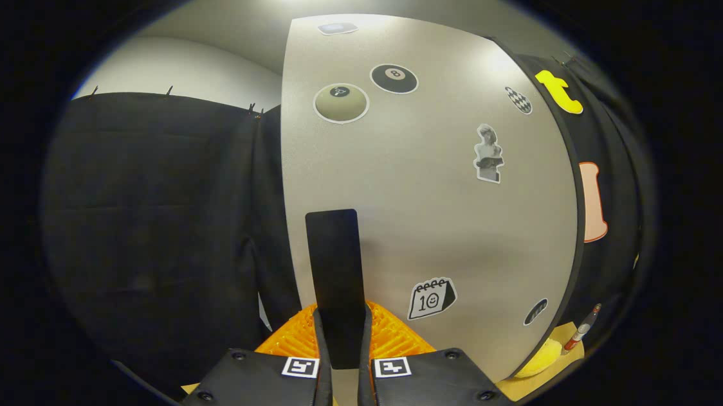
Question: So how far away from us is the spot at pixel (409, 290) in this picture? Use a full sentence.
Answer: The spot at pixel (409, 290) lies at roughly 170 mm from the camera.

Question: in the picture how much farther away the shoe cabinet door at (420, 197) is than the spot at pixel (356, 293)
Use a full sentence.
Answer: The shoe cabinet door at (420, 197) sits deeper in the scene than the spot at pixel (356, 293), by 45 mm.

Question: distance from camera to the spot at pixel (398, 250)? Use a full sentence.
Answer: The spot at pixel (398, 250) is at a depth of 173 mm.

Question: Out of the spot at pixel (345, 296) and the spot at pixel (420, 190), which is closer in? Use a full sentence.
Answer: Of the spot at pixel (420, 190) and the spot at pixel (345, 296), the one nearer the lens is the spot at pixel (345, 296).

Question: Checking: how far is the spot at pixel (401, 257) from my camera right now? Use a full sentence.
Answer: The camera is separated from the spot at pixel (401, 257) by 173 mm.

Question: From where this photo was taken, how far away is the spot at pixel (370, 90)? Tell me briefly.
Answer: The depth of the spot at pixel (370, 90) is 189 mm.

